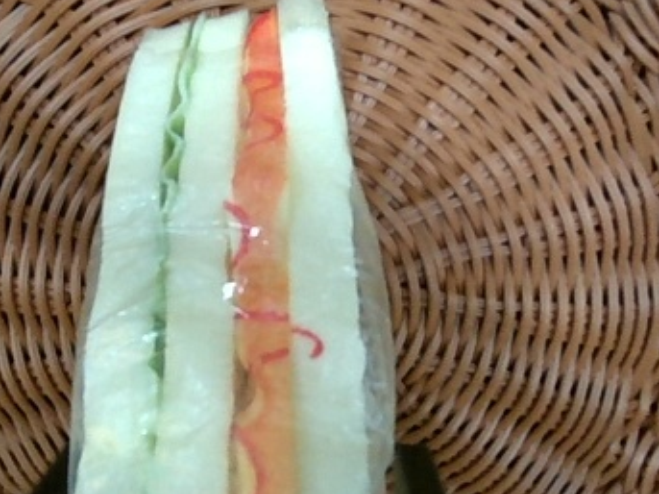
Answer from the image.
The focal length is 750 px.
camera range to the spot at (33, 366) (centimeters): 21.4
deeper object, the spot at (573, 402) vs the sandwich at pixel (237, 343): spot at (573, 402)
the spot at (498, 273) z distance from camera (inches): 8.1
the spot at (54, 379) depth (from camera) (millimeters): 214
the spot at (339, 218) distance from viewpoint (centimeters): 13.5
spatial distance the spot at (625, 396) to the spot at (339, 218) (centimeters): 12.4
